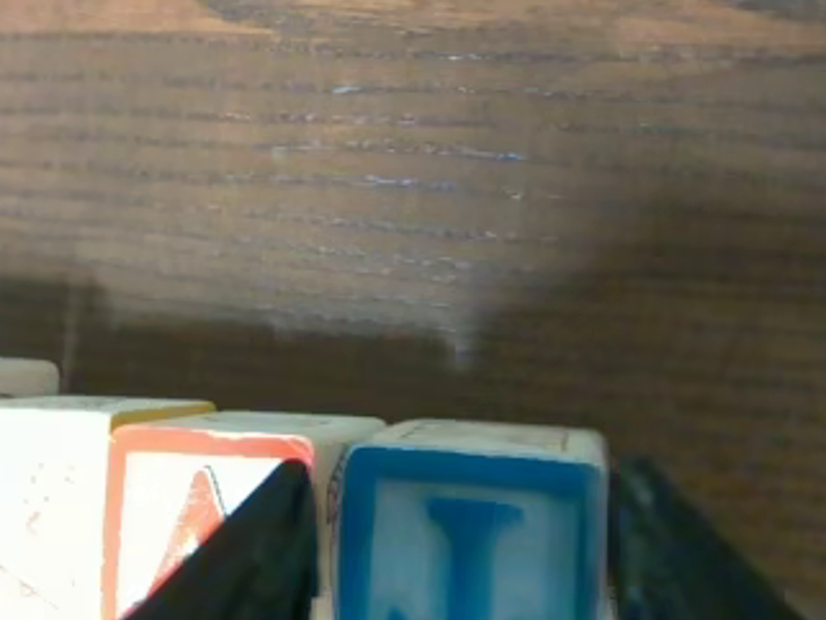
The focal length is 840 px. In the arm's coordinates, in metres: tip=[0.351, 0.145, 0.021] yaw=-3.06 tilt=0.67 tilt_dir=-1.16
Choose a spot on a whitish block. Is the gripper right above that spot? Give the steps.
Whitish block: at (11, 492)
Going straight down, the gripper lands at: (446, 529)
Gap right in the image ≈ -0.061 m
Gap up in the image ≈ 0.001 m
Image right, in the arm's axes = (cos(yaw), sin(yaw)) = (cos(-3.06), sin(-3.06)) = (-0.997, -0.082)
Image up, in the arm's axes = (-sin(yaw), cos(yaw)) = (0.082, -0.997)
Move = gap right × image right + gap up × image up = -0.061 × (-0.997, -0.082) + 0.001 × (0.082, -0.997) = (0.061, 0.004) m
New position = tip + move = (0.351, 0.145) + (0.061, 0.004) = (0.412, 0.149) m
Distance to move = √(0.061² + 0.004²) = 0.061 m
Lined up (within 0.02 m)? 0.061 ≥ 0.02, so no
